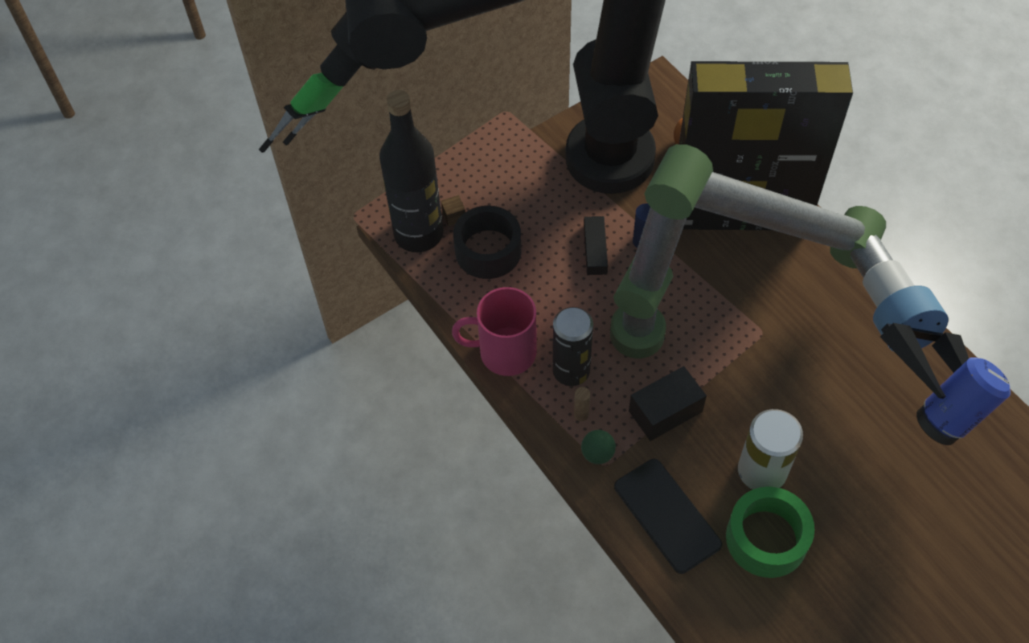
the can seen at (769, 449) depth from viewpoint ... 5.0 ft.
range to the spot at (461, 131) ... 7.6 ft.
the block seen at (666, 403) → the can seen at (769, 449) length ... 0.6 ft.
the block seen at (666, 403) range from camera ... 5.4 ft.
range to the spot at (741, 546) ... 5.0 ft.
